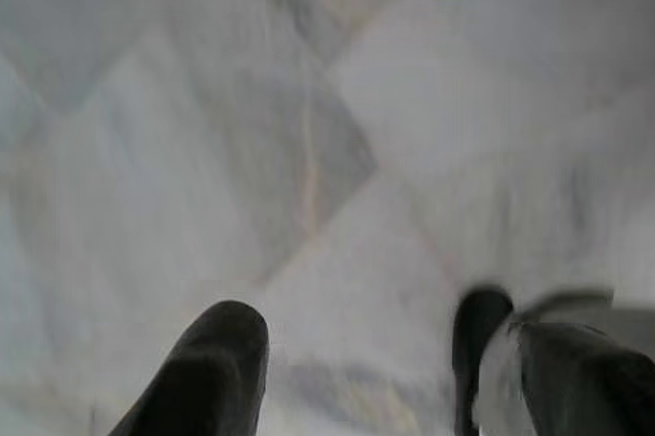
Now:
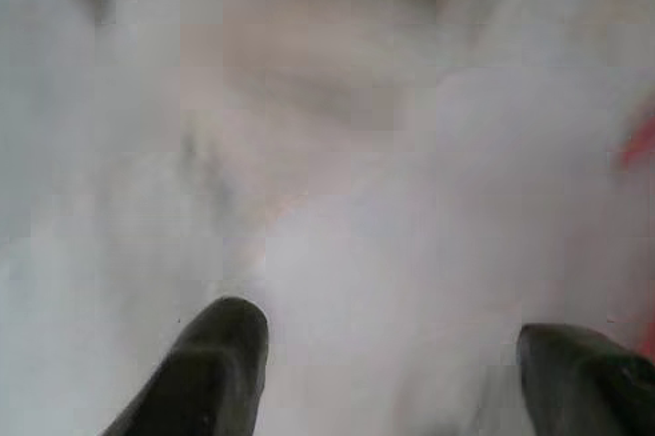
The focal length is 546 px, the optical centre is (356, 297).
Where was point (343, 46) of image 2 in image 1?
out of view
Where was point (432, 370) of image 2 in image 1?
[521, 172]
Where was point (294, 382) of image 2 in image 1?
[393, 193]
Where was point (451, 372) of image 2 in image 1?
[539, 173]
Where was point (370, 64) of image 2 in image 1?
out of view
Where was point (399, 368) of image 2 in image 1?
[490, 173]
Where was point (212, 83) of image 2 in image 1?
out of view
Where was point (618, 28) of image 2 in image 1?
out of view
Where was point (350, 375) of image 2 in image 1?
[444, 183]
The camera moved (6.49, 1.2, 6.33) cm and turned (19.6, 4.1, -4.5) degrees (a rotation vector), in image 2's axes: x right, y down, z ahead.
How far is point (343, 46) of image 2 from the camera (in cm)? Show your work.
In image 1: out of view, so can't triangulate
Estimated depth: about 80.7 cm
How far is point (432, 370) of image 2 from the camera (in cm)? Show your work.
In image 1: (521, 172)
Lens distortion: small
Corrected for the turn = (521, 172) rotated by (-19.6, -4.1, 4.5) degrees = (479, 373)
Disparity in x = 479 - 432 = 47 px
Pixels from centre = 479 - 356 = 123 px
Depth = (focal length * move right - pixels from centre * move ahead) / disparity = (546 * 6.49 - 123 * 6.33) / 47 = (3543.54 - 778.59) / 47 = 2764.95 / 47 = 58.8 cm
